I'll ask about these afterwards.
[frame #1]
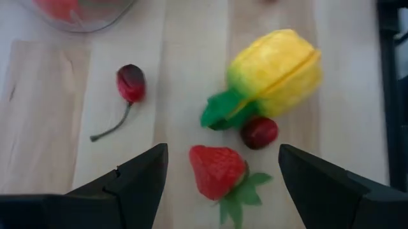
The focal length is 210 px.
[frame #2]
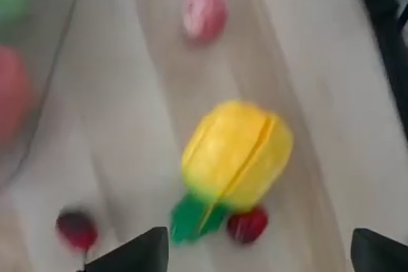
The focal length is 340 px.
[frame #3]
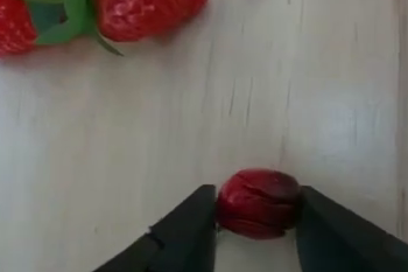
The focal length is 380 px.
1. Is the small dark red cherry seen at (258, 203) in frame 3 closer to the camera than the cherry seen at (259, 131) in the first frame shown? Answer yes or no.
Yes
